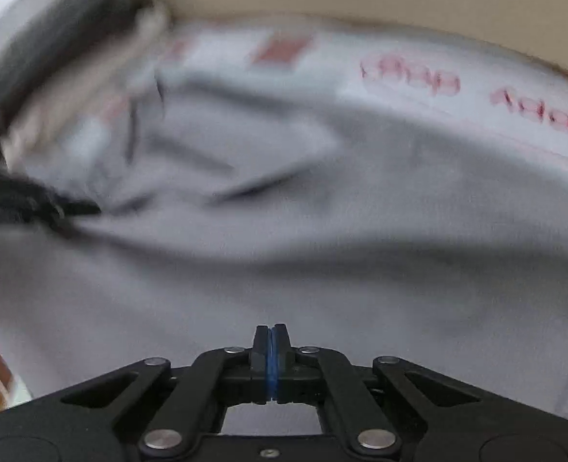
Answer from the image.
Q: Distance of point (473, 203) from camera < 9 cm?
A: Nope.
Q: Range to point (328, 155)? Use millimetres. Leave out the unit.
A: 281
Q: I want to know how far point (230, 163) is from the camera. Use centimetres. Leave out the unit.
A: 30.9
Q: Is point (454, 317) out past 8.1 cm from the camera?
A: Yep.
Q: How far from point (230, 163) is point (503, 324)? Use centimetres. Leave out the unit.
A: 24.5
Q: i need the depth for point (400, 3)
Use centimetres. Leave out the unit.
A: 31.5
